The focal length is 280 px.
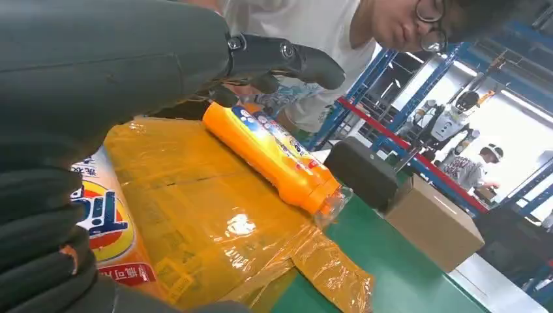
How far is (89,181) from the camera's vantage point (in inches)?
7.67

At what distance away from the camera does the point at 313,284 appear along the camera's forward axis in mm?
369

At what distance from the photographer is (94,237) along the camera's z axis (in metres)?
0.17

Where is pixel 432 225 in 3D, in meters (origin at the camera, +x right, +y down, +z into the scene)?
(0.409, 0.181, 0.744)

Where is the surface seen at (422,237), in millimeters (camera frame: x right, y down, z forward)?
(389, 214, 756)

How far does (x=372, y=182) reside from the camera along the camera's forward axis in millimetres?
815

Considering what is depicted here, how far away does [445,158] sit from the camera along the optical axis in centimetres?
336.5

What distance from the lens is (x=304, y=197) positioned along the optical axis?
48.0 cm

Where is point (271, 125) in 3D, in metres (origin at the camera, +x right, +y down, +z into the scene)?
(-0.018, -0.069, 0.588)

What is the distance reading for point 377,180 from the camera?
0.81 meters

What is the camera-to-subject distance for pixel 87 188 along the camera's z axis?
0.619ft

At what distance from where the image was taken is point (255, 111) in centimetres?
60.5
